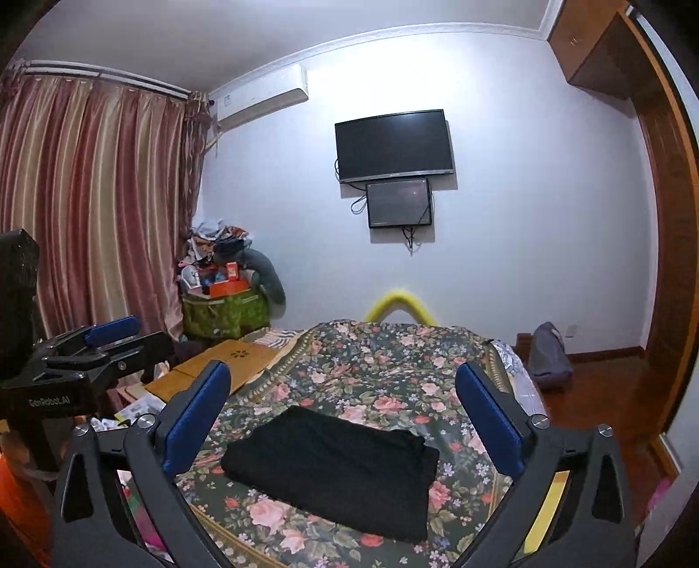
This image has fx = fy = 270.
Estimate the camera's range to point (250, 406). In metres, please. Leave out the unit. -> 0.671
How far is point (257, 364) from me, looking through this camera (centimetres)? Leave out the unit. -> 96.7
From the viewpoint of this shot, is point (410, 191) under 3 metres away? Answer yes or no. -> yes
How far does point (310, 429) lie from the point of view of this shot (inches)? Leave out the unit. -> 17.5
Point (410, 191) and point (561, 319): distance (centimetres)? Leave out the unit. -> 135.1
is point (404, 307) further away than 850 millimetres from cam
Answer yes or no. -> yes
